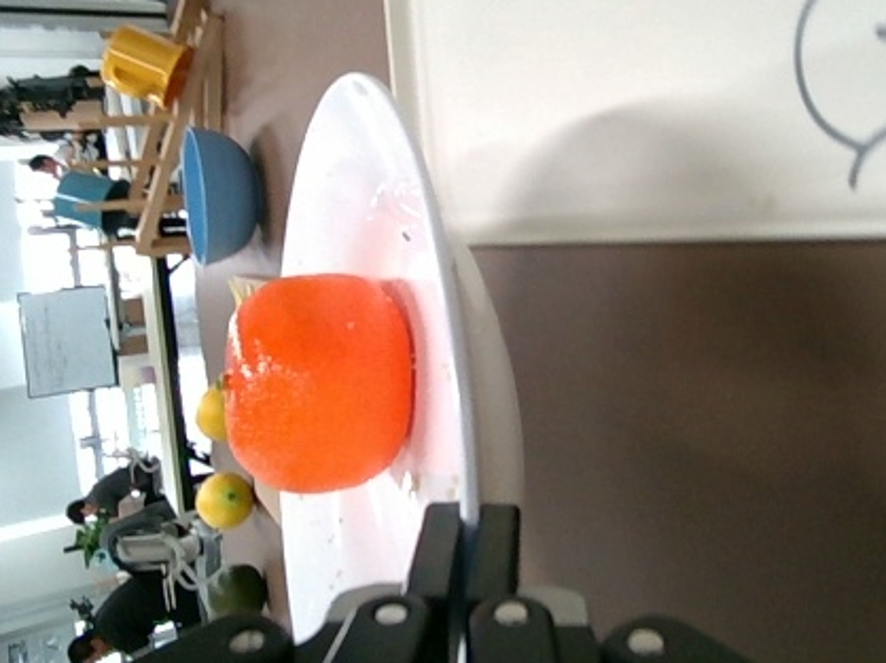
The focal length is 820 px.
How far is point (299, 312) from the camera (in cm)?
24.3
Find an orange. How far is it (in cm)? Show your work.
Pixel: (321, 344)
Opposite edges: (319, 276), (319, 490)
Apparent size = 490 - 276 = 214 px
True size ≈ 6.5 cm
Depth = focal length · true size / apparent size = 820 · 6.5 / 214 = 24.9 cm
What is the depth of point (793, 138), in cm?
20.5
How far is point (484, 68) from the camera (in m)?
0.345
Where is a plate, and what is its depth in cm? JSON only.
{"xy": [363, 217], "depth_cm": 27.7}
